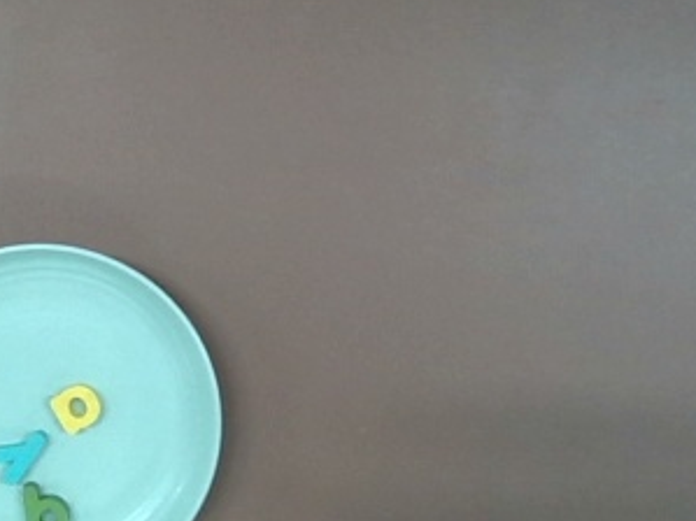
Let me know the depth of the green plate at (43, 422). Reply in plain English.

The camera is 19.6 inches from the green plate at (43, 422).

Is the point at (499, 168) less than 51 inches away from where the picture was taken?

Yes

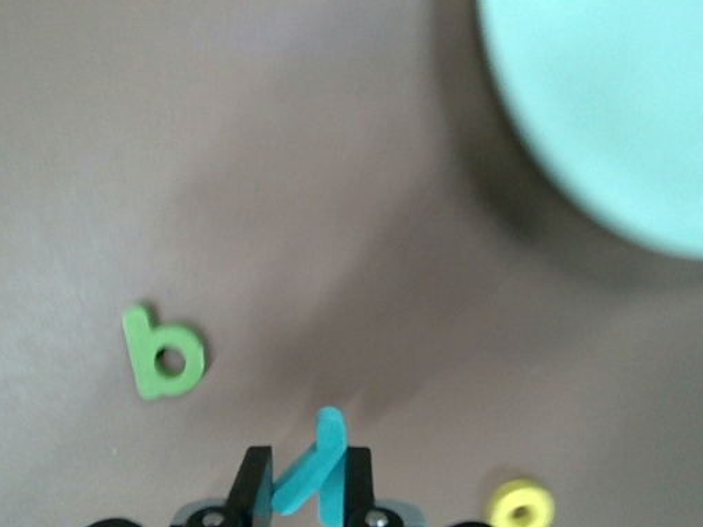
Let me know the depth of the green plate at (620, 158). Reply in plain English.

The camera is 8.1 inches from the green plate at (620, 158).

Is the point at (393, 307) less than 10 inches away from where the picture was taken?

Yes

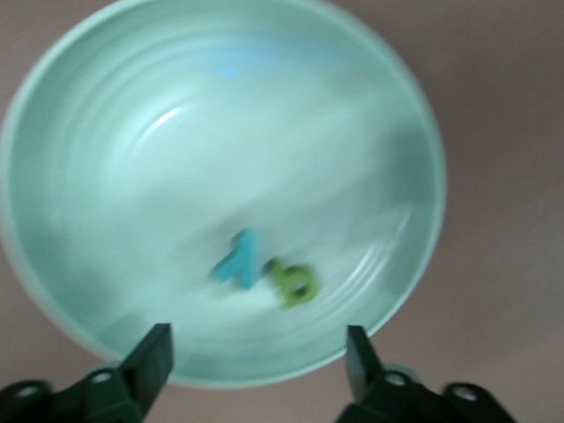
Let me know the depth of the green plate at (177, 132). Reply in plain English.

The camera is 6.2 inches from the green plate at (177, 132).

Is the point at (508, 206) less than 10 inches away from where the picture was taken?

Yes

